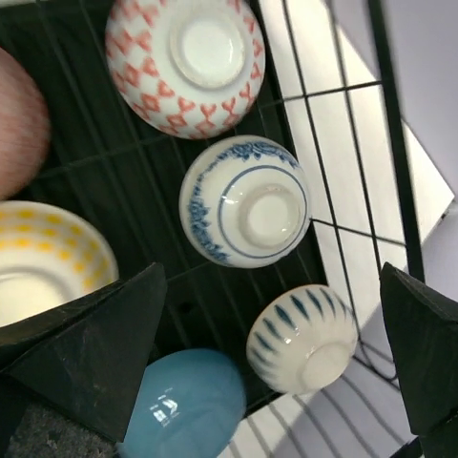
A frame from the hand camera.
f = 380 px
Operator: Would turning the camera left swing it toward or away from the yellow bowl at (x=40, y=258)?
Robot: Toward
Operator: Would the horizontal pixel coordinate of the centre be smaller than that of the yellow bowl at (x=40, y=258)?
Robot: No
